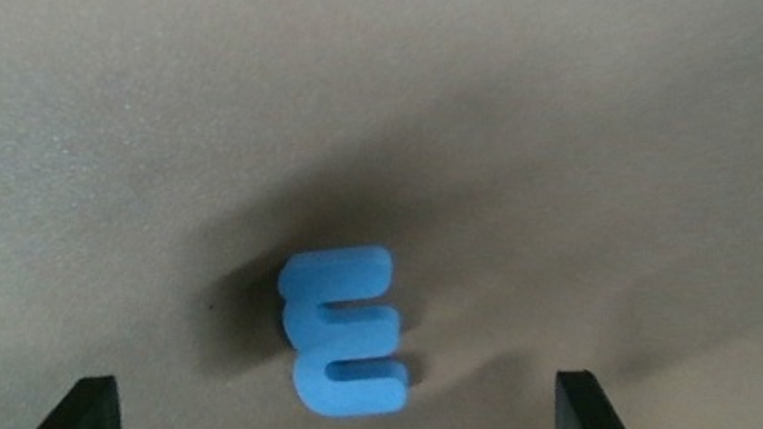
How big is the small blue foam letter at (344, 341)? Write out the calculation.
True size ~ 3.7 cm
Opposite edges: (332, 251), (354, 415)
Size in pixels = sqrt((354 - 332)**2 + (415 - 251)**2) = 165 px
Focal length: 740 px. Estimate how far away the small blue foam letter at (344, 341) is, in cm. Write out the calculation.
Distance from the camera = focal length * true size / size in pixels = 740 * 3.7 / 165 = 16.6 cm
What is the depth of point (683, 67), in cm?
15.1
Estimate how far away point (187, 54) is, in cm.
15.6
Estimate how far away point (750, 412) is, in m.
0.164
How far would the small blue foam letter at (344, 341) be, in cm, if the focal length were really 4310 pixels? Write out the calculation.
Distance from the camera = focal length * true size / size in pixels = 4310 * 3.7 / 165 = 96.6 cm
